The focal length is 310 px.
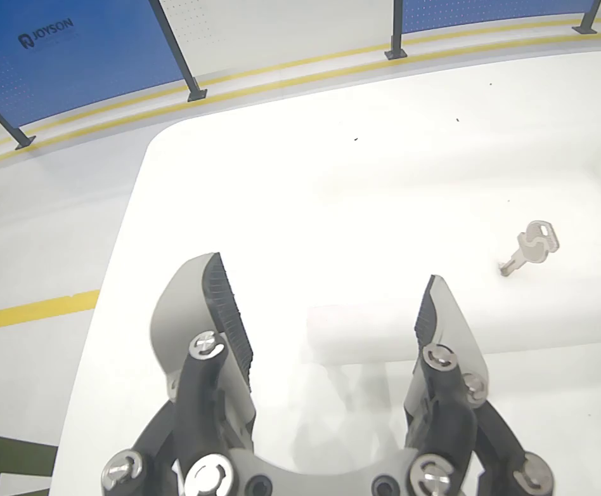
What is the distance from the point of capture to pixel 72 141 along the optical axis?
7.455 feet

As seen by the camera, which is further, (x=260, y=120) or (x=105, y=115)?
(x=105, y=115)

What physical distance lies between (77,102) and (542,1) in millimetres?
3402

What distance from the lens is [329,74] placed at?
211.8 cm

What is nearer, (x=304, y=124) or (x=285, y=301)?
(x=285, y=301)

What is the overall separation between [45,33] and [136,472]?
2813 mm

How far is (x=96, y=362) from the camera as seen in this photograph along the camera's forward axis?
0.20 m

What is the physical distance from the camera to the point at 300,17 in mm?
2050

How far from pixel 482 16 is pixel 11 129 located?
358.3 cm

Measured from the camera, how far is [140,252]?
262 millimetres

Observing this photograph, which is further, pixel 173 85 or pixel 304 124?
pixel 173 85

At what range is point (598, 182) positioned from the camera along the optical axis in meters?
0.22

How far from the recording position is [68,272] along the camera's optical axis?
1.43 metres

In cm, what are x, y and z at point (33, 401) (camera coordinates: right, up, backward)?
(-95.1, -53.8, -103.1)

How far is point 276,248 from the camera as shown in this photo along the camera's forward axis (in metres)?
0.23

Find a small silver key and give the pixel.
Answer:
(532, 248)

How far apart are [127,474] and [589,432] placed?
20.6 centimetres

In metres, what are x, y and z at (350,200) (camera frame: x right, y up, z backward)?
(0.039, 0.036, -0.237)
